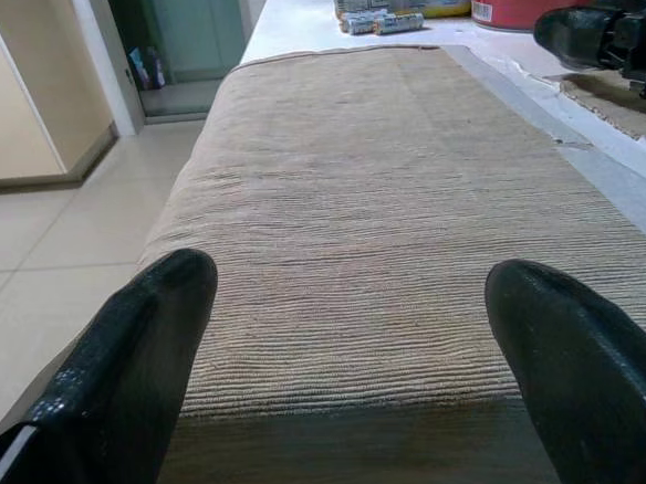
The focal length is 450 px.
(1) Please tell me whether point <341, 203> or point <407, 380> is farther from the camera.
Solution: point <341, 203>
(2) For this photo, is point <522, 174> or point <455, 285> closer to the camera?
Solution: point <455, 285>
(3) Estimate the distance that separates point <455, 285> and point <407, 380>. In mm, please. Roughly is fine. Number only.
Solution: 40
